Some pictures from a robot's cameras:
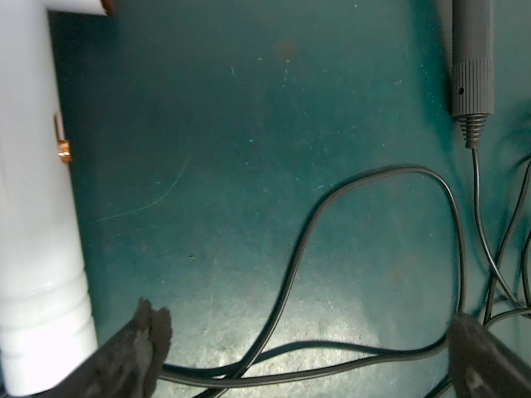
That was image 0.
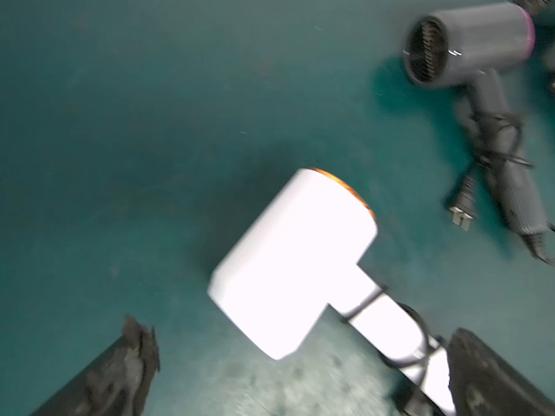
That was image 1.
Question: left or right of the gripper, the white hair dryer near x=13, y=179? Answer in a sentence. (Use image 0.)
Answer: Pretty sure it's left.

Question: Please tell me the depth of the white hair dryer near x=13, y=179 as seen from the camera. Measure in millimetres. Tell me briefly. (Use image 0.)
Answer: About 123 millimeters.

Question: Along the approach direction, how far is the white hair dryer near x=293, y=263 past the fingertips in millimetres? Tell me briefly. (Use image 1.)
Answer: Around 92 millimeters forward.

